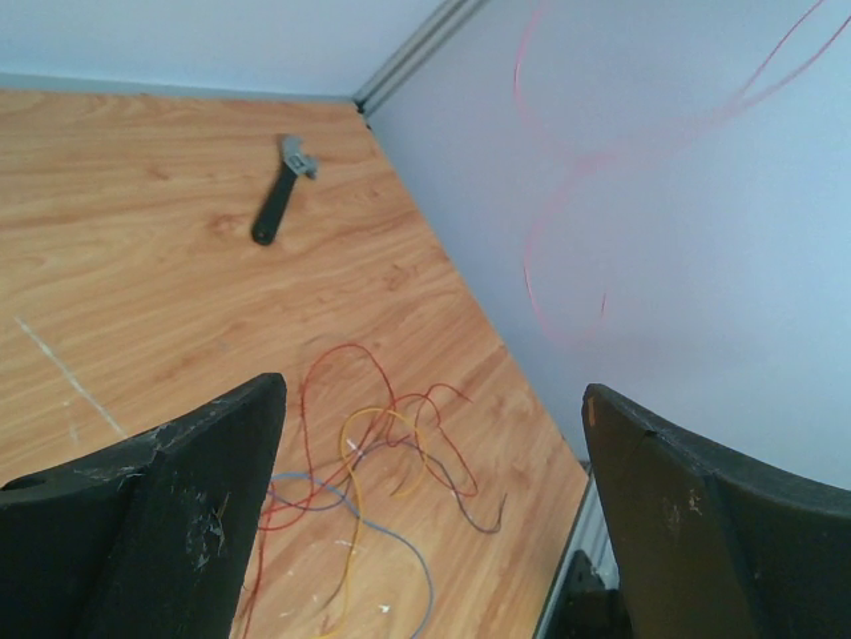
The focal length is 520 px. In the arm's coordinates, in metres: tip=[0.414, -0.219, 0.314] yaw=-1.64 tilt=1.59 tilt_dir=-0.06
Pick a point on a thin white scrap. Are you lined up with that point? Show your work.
Thin white scrap: pixel (24, 326)
Going straight down, the gripper lands at: (107, 584)
Offset right in the picture: about -0.113 m
Offset up in the picture: about 0.139 m
Picture right, in the arm's axes = (cos(yaw), sin(yaw)) = (cos(-1.64), sin(-1.64)) = (-0.069, -0.998)
Picture up, in the arm's axes = (-sin(yaw), cos(yaw)) = (0.998, -0.069)
Move = offset right * picture right + offset up * picture up = -0.113 * (-0.069, -0.998) + 0.139 * (0.998, -0.069) = (0.147, 0.103) m
Target = tip + move = (0.414, -0.219) + (0.147, 0.103) = (0.561, -0.116) m
Length of the move = sqrt(0.147^2 + 0.103^2) = 0.179 m
Lined up (within 0.02 m)? 0.179 >= 0.02, so no
